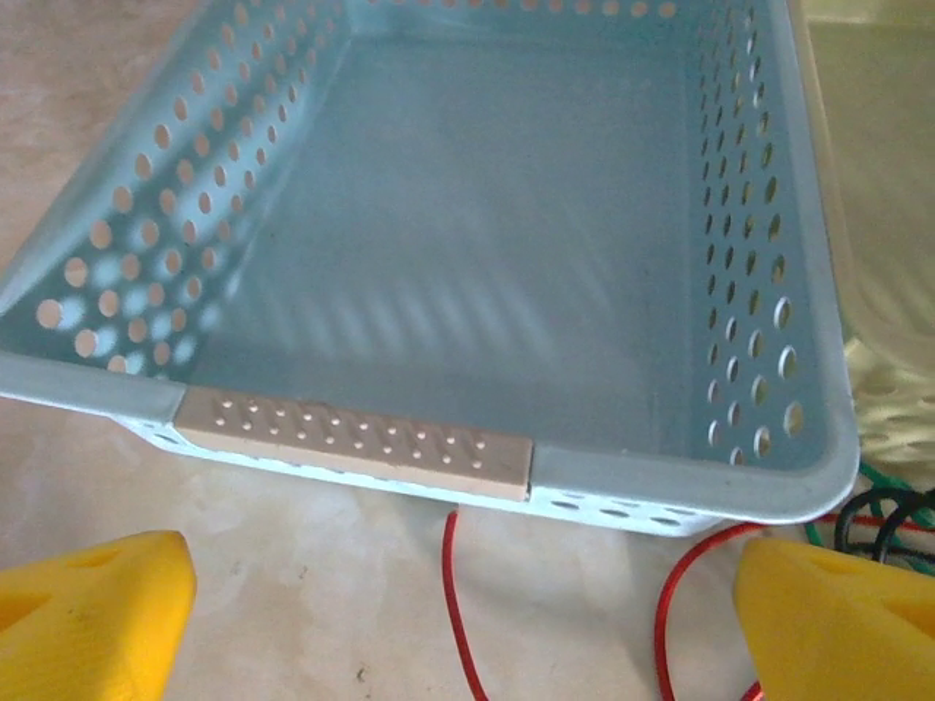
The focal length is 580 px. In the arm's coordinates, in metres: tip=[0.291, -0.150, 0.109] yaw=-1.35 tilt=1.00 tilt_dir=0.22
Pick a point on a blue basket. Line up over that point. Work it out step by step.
Blue basket: at (745, 219)
Spot straight below the gripper: (462, 628)
Offset right in the image ≈ 0.092 m
Offset up in the image ≈ 0.115 m
Image right, in the arm's axes = (cos(yaw), sin(yaw)) = (cos(-1.35), sin(-1.35)) = (0.219, -0.976)
Image up, in the arm's axes = (-sin(yaw), cos(yaw)) = (0.976, 0.219)
Move = offset right * image right + offset up * image up = 0.092 * (0.219, -0.976) + 0.115 * (0.976, 0.219) = (0.132, -0.065) m
Goal = tip + move = (0.291, -0.150) + (0.132, -0.065) = (0.423, -0.215) m
Length of the move = sqrt(0.132^2 + (-0.065)^2) = 0.147 m
Lined up before moving (within 0.02 m)? 0.147 >= 0.02, so no
